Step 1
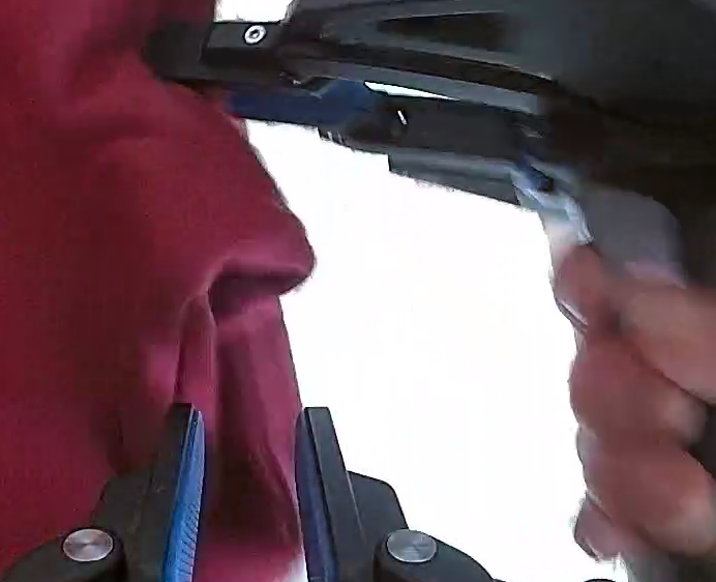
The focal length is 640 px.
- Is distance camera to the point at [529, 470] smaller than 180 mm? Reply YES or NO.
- NO
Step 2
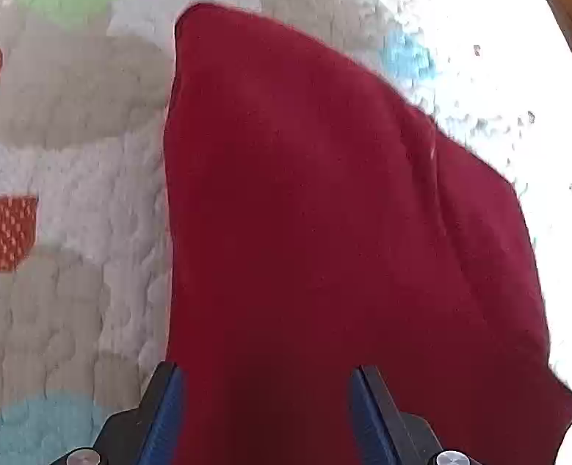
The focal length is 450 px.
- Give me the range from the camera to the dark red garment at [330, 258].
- 165 mm
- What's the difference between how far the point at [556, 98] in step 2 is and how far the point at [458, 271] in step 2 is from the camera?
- 225 mm
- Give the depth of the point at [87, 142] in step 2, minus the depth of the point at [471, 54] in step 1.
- 123 mm
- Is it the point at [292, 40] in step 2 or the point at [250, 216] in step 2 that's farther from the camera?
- The point at [292, 40] in step 2
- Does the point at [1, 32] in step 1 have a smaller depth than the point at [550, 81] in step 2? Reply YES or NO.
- YES
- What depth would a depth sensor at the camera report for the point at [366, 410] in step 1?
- 320 mm
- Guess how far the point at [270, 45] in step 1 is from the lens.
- 126 mm
